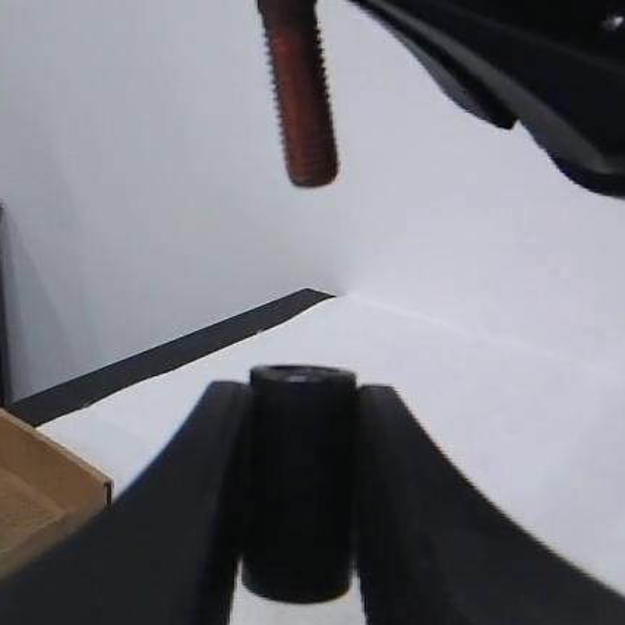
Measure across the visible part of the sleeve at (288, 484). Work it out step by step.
Actual span ≈ 1.6 cm
Endpoints: (246, 483), (353, 486)
Span in the image = sqrt((353 - 246)^2 + (486 - 483)^2) = 107 px
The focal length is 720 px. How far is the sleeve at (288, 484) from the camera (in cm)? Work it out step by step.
Depth = focal length * actual span / span in the image = 720 * 1.6 / 107 = 10.8 cm
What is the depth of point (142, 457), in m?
0.555
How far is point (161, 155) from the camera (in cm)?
107.7
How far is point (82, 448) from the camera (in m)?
0.563
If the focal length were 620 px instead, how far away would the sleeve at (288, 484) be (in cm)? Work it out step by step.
Depth = focal length * actual span / span in the image = 620 * 1.6 / 107 = 9.3 cm
